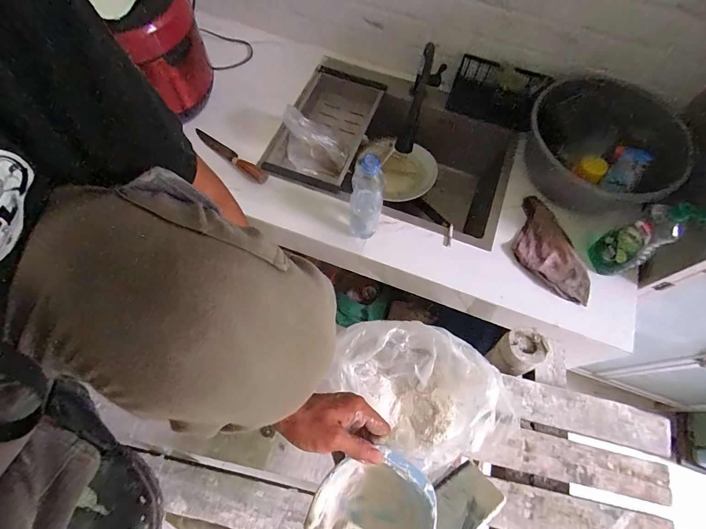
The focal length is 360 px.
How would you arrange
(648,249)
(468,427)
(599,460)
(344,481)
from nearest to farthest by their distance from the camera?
1. (344,481)
2. (468,427)
3. (599,460)
4. (648,249)

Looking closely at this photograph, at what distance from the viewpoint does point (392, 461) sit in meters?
0.406

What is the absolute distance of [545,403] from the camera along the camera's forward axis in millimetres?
579

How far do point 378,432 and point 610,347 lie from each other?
620 millimetres

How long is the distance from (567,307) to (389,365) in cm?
47.5

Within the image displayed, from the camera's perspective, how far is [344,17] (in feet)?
3.351

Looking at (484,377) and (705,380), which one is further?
(705,380)

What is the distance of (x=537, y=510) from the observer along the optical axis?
0.522 m

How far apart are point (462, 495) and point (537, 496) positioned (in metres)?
0.126

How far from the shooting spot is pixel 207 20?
3.935 ft

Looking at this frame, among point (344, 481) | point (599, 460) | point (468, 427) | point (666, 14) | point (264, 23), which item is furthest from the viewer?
point (264, 23)

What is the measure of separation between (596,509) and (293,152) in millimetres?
940

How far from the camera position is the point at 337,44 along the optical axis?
1.093 m

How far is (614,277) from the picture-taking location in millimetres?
819

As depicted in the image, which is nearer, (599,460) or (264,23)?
(599,460)

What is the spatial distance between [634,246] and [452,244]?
34.9 centimetres

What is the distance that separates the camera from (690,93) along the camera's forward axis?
0.948m

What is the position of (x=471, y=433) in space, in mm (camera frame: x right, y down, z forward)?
(162, 231, 497)

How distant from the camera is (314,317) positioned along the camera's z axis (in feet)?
0.640

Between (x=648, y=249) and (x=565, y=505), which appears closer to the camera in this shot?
(x=565, y=505)

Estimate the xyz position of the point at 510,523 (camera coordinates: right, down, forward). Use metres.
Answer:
(0.222, 0.366, 0.513)

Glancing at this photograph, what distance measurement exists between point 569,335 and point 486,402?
41.5 cm

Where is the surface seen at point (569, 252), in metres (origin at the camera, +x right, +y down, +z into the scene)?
(0.478, -0.027, 0.800)
